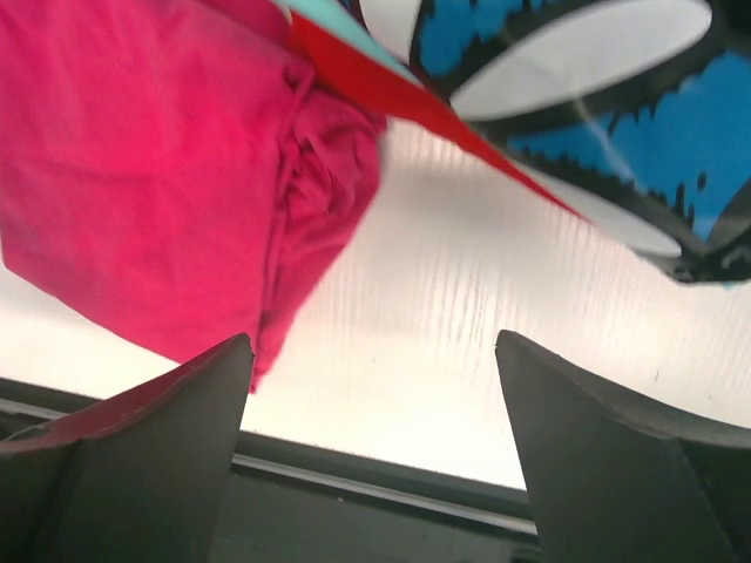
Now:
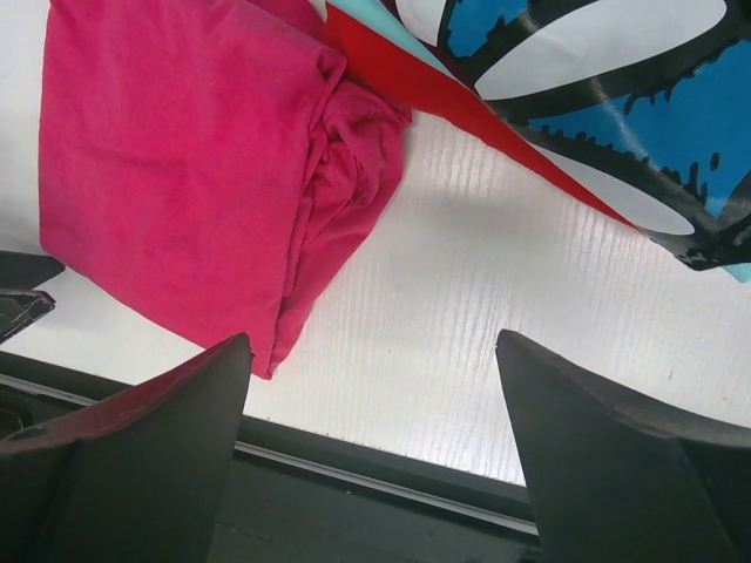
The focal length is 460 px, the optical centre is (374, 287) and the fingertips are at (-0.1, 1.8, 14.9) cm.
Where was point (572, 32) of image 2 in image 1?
[552, 46]
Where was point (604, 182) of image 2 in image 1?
[589, 202]
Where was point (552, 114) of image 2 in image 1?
[533, 132]
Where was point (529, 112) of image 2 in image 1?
[509, 130]
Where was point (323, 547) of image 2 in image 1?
[317, 552]
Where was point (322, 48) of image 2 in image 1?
[287, 57]
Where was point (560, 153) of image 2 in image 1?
[542, 170]
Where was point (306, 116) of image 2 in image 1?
[275, 128]
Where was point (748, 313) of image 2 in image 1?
[732, 314]
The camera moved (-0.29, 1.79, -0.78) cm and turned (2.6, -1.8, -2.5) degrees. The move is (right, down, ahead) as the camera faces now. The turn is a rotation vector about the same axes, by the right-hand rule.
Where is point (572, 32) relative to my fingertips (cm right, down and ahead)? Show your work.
Same point in image 1: (552, 46)
Lens distortion: small
With the camera's turn undone = (552, 46) rotated by (-2.6, 1.8, 2.5) degrees = (575, 77)
Disparity in y = 77 - 32 = 45 px
Pixels from centre = 77 - 287 = -210 px
Depth = (focal length * move down - pixels from centre * move ahead) / disparity = (460 * 1.79 - (-210) * (-0.78)) / 45 = (823.4 - 163.8) / 45 = 659.6 / 45 = 14.7 cm
Right of the camera ~ 6.4 cm
Down from the camera ~ -8.3 cm
From the fingertips = (right, down, depth) - fingertips = (6.4, -8.3, 14.7) - (-0.1, 1.8, 14.9) = (6.5, -10.1, -0.2) cm
Would closing now pinch that exact spot? no
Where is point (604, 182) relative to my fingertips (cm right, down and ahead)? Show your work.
Same point in image 1: (589, 202)
Lens distortion: small
With the camera's turn undone = (589, 202) rotated by (-2.6, 1.8, 2.5) degrees = (608, 232)
Disparity in y = 232 - 182 = 50 px
Pixels from centre = 232 - 287 = -55 px
Depth = (focal length * move down - pixels from centre * move ahead) / disparity = (460 * 1.79 - (-55) * (-0.78)) / 50 = (823.4 - 42.9) / 50 = 780.5 / 50 = 15.6 cm
Right of the camera = (x - centre x) * depth / focal length = (604 - 374) * 15.6 / 460 = 7.8 cm
Down from the camera = (y - centre y) * depth / focal length = (182 - 287) * 15.6 / 460 = -3.6 cm
From the fingertips = (right, down, depth) - fingertips = (7.8, -3.6, 15.6) - (-0.1, 1.8, 14.9) = (7.9, -5.4, 0.7) cm
Would closing now pinch that exact spot? no
